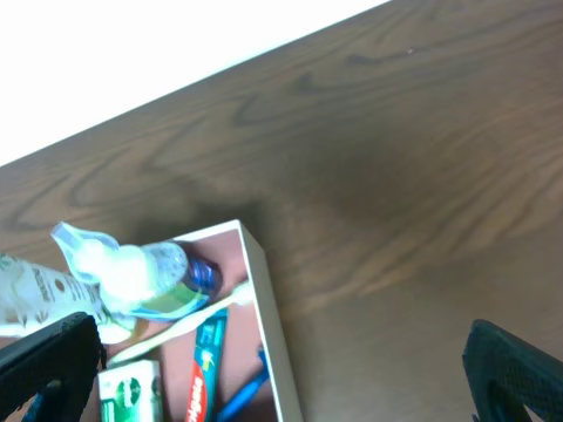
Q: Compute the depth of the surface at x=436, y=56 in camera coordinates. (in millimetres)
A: 469 millimetres
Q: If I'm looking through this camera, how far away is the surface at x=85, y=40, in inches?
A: 16.4 inches
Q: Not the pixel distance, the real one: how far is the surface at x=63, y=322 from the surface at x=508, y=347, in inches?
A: 3.8 inches
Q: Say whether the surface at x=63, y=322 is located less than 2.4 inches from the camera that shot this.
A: no
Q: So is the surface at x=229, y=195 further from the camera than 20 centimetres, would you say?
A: yes
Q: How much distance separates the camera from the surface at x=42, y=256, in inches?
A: 18.4 inches
